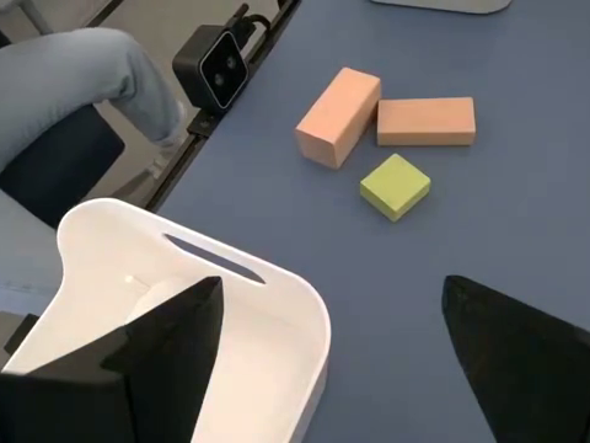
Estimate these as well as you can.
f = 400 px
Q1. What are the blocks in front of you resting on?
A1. A blue-grey tabletop

Q2. need distance the orange blocks seen at x=386, y=113 to the yellow-green cube seen at x=395, y=186
(in centimetres) Round it.
A2. about 6 centimetres

Q3. Depth check: which is nearer the camera, pixel x=455, y=17 or the yellow-green cube seen at x=395, y=186?
A3. the yellow-green cube seen at x=395, y=186

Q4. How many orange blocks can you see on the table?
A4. Two orange blocks

Q5. quick check: the orange blocks seen at x=386, y=113 or the white bin seen at x=255, y=330 closer to cam?
A5. the white bin

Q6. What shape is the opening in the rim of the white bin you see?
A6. It is a long, narrow slot with tapered ends.

Q7. How far does pixel x=255, y=359 lie from the point of view of this shot? (in centimetres) Round it.
A7. about 21 centimetres

